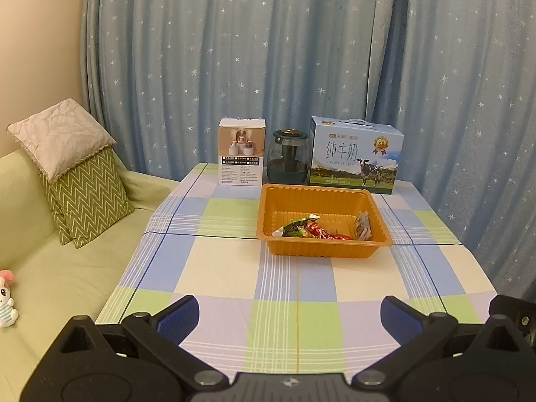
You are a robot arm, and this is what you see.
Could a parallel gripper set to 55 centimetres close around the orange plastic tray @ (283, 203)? Yes.
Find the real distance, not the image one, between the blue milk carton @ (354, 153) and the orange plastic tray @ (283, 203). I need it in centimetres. About 27.7 centimetres.
